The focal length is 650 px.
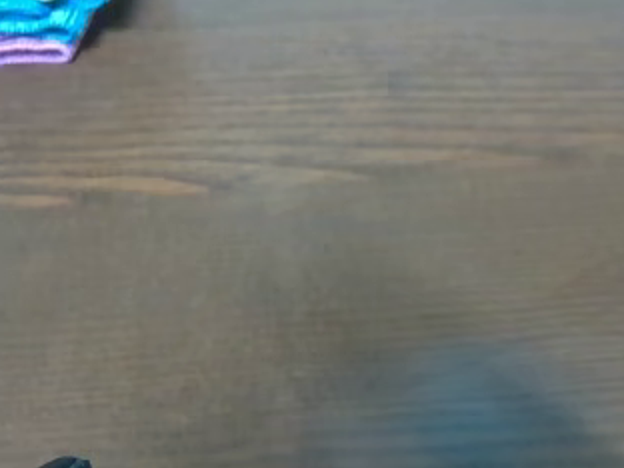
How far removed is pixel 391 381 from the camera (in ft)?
0.763

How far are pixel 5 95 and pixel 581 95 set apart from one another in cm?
30.7

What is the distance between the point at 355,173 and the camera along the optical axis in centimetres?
30.8

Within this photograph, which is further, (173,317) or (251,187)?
(251,187)

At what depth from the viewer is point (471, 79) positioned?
35.1 centimetres

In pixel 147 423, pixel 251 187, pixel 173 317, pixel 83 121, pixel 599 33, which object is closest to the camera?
pixel 147 423

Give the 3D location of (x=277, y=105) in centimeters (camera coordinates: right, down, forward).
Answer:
(-1.7, -6.7, 34.8)

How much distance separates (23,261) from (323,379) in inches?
5.53

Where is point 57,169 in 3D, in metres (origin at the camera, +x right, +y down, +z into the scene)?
(-0.119, -0.030, 0.326)

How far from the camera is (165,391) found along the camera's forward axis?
9.41 inches

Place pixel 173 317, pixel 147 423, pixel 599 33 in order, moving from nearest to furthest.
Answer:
pixel 147 423 < pixel 173 317 < pixel 599 33

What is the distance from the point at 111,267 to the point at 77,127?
0.101 metres

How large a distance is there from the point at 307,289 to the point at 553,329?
9.8 centimetres

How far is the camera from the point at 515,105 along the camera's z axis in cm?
33.4

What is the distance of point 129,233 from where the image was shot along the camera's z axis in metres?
0.293

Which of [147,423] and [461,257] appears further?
[461,257]

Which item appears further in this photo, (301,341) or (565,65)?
(565,65)

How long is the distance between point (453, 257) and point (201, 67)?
0.190 meters

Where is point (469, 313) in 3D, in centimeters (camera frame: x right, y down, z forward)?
(6.2, 3.1, 24.9)

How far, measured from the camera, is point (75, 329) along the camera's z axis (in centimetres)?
26.2

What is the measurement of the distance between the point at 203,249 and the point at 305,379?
7.9 centimetres

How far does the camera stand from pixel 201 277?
10.75 inches

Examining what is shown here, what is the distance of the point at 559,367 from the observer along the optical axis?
22.9cm
